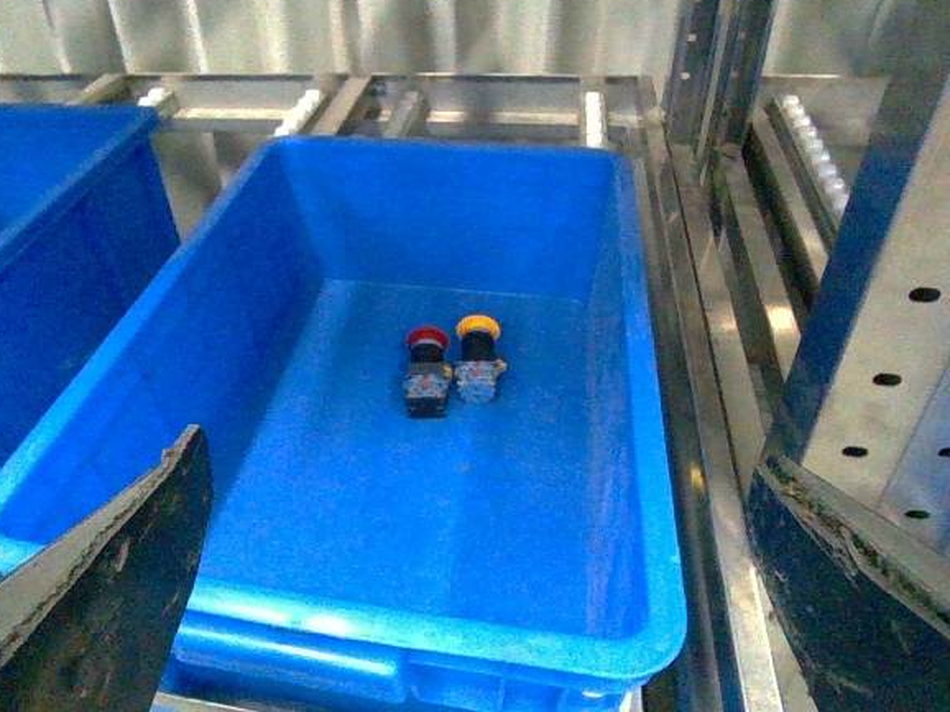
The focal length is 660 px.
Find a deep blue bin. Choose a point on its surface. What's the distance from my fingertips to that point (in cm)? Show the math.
Where the fingertips would meet: pixel (476, 472), depth ≈ 10.0 cm
Deep blue bin: pixel (480, 556), depth ≈ 46.9 cm
Ahead = object depth - fingertip depth = 46.9 - 10.0 = 36.9 cm
Right of the fingertips ≈ 3.2 cm
Down from the fingertips ≈ 14.4 cm
Straight-line distance = √(ahead² + right² + down²) = √(36.9² + 3.2² + 14.4²) = 39.7 cm
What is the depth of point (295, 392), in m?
0.600
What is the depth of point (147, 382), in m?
0.425
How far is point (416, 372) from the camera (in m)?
0.580
